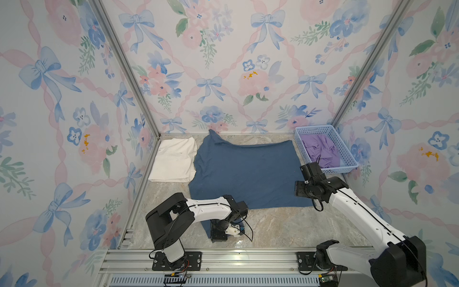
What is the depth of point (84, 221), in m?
0.660
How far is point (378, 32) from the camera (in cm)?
79.2
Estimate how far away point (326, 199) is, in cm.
56.9
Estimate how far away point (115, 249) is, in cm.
83.5
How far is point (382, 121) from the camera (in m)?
0.823
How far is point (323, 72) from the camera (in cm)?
93.1
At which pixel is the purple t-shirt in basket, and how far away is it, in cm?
(318, 147), 113.1 cm
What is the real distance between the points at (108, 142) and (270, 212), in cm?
81.8
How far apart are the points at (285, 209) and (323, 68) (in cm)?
74.8
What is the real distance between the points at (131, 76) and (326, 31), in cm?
95.8
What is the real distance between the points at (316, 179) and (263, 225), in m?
0.372
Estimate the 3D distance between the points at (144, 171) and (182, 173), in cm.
28.2
